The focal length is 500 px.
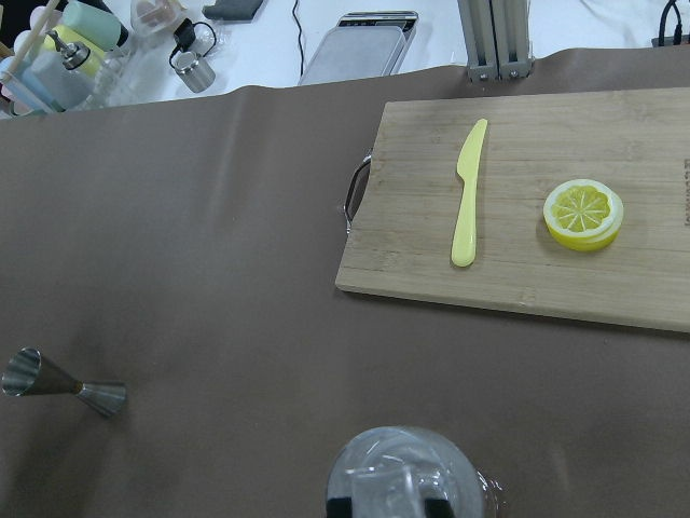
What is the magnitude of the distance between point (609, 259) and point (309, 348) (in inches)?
11.28

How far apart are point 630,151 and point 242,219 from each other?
1.389 ft

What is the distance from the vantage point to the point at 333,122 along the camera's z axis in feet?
2.075

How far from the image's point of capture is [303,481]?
1.465 ft

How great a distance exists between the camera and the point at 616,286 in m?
0.411

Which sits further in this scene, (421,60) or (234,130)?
(421,60)

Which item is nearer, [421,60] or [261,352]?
[261,352]

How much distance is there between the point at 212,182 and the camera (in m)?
0.663

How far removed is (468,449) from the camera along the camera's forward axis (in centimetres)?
41.0

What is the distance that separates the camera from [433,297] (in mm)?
467

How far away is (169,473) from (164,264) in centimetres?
24.9

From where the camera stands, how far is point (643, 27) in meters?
0.654

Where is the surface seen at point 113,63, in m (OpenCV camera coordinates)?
(-0.503, -0.420, 1.077)

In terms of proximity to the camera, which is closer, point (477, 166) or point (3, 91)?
point (477, 166)

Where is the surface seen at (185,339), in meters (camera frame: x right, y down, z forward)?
(-0.181, 0.093, 0.564)

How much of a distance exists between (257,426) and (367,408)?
0.113 metres

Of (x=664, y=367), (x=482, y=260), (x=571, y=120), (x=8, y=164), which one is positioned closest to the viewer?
(x=664, y=367)

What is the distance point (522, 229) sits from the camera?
461 millimetres

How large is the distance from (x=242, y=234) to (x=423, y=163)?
0.232 metres

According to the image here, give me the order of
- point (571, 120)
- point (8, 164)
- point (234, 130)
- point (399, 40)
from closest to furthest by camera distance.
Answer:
point (571, 120), point (234, 130), point (399, 40), point (8, 164)

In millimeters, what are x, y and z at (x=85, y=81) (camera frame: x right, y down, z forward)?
(-478, -323, 913)

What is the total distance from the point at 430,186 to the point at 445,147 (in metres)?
0.050

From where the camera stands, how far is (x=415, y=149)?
21.53 inches
